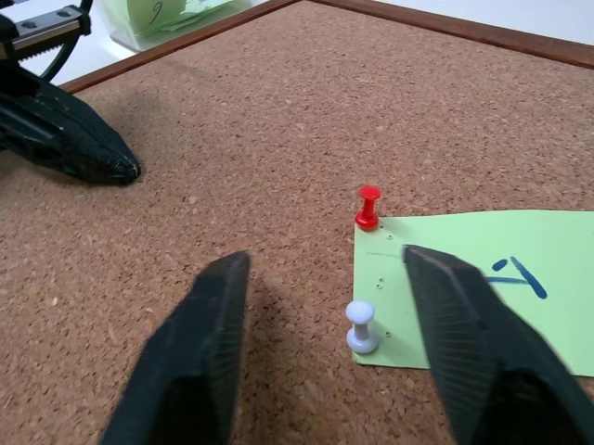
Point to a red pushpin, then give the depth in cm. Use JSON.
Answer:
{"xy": [368, 206], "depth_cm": 11.5}

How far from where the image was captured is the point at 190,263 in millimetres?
123

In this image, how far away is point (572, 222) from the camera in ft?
0.36

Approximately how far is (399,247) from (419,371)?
0.124ft

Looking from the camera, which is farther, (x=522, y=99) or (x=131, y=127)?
(x=131, y=127)

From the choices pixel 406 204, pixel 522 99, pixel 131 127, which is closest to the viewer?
pixel 406 204

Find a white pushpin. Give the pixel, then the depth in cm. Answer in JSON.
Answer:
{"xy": [361, 326], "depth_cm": 8.8}

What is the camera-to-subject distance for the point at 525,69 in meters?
0.17

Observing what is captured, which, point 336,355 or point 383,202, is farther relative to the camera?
point 383,202

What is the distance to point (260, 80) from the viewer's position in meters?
0.21

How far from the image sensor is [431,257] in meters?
0.10

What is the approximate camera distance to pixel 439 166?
0.451 feet

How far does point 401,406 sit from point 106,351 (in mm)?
82

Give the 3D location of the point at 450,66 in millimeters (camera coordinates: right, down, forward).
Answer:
(81, -82, 188)

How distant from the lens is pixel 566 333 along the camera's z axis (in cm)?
8.9

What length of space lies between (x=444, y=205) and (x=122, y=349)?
11.1cm

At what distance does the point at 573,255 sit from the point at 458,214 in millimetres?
33

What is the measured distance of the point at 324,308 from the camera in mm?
105

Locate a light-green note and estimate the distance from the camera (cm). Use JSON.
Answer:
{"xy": [510, 243], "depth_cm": 10.9}

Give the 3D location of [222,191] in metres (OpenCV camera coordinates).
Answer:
(-0.028, -0.013, 0.145)
